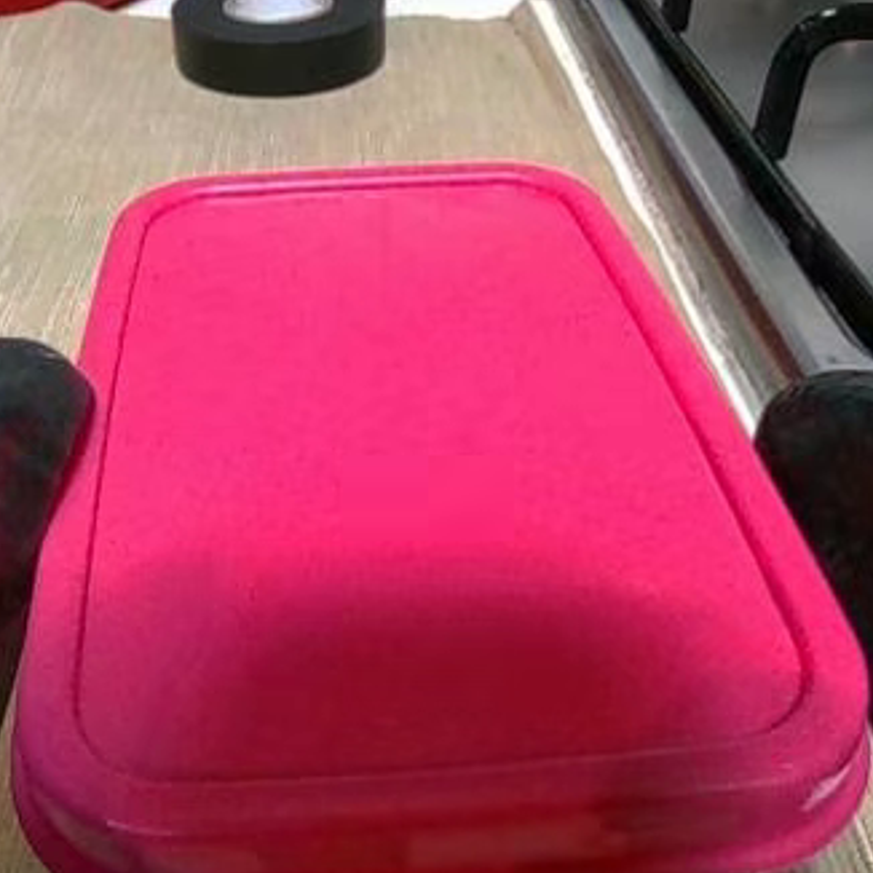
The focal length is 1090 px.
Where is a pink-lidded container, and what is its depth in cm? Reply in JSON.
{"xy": [421, 488], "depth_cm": 9.3}
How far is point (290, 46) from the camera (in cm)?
32.3
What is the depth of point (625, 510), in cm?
9.1
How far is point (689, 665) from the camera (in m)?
0.077
